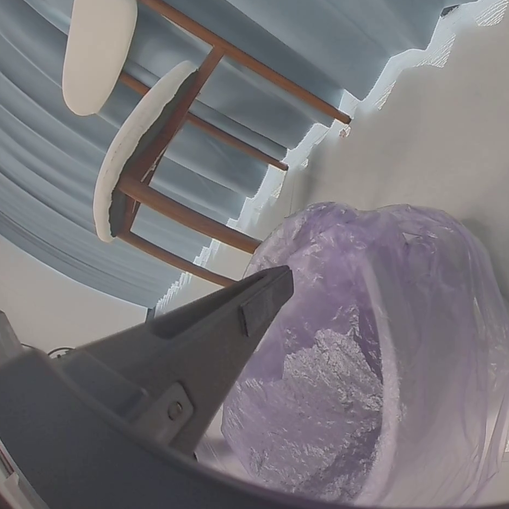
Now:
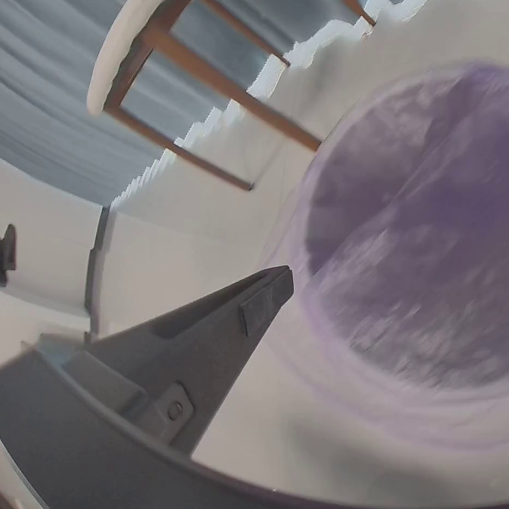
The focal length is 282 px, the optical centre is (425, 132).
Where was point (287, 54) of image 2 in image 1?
[284, 159]
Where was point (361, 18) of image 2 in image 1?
[335, 119]
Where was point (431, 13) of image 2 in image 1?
[394, 100]
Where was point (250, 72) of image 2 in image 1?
[254, 179]
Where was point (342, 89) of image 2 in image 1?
[327, 190]
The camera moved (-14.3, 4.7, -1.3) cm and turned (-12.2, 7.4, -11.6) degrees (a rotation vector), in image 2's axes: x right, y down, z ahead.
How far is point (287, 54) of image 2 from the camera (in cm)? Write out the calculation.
Match in image 1: (284, 159)
Lens distortion: too large to triangulate
Estimated depth ≈ 83.9 cm
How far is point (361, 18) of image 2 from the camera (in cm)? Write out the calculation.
Match in image 1: (335, 119)
Lens distortion: too large to triangulate
Estimated depth ≈ 71.9 cm
